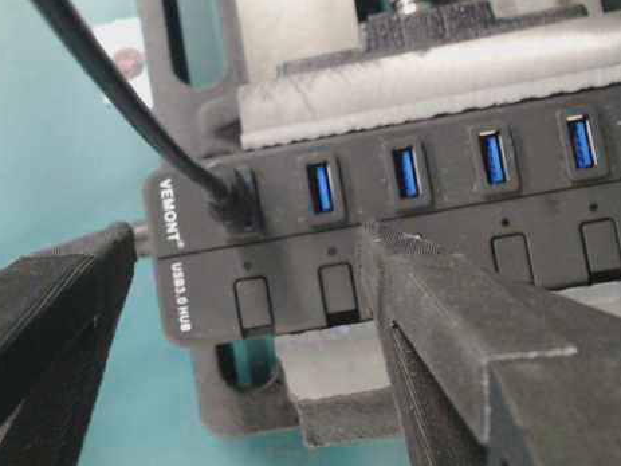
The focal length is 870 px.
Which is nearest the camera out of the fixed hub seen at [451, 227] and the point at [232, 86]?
The fixed hub seen at [451, 227]
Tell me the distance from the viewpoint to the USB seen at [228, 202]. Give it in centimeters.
19.0 cm
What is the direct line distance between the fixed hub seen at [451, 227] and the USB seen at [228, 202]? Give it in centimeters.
5.5 cm
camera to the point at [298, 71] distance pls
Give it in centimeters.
22.0 cm
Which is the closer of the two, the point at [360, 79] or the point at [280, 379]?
The point at [360, 79]
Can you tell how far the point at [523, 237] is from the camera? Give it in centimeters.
20.9 cm
